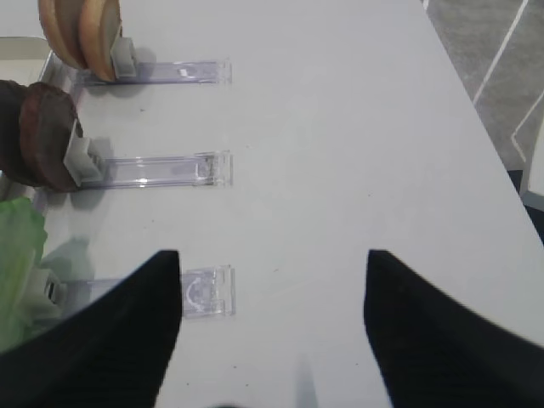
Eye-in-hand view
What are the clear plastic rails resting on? The white tabletop
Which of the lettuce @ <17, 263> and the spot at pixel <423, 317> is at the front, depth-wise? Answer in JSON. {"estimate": "spot at pixel <423, 317>"}
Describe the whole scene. A white tabletop fills most of the view, with three clear plastic rails lined up on its left side. Round tan and dark brown pieces and a green leafy piece stand at the left ends of the rails. Two blurry dark gripper fingers reach in from the bottom, and a grey floor with pale lines shows at the top right.
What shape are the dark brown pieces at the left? They are round, flat discs.
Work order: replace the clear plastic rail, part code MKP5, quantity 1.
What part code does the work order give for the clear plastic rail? MKP5
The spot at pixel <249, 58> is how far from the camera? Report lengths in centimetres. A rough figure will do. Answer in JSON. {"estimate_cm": 48}
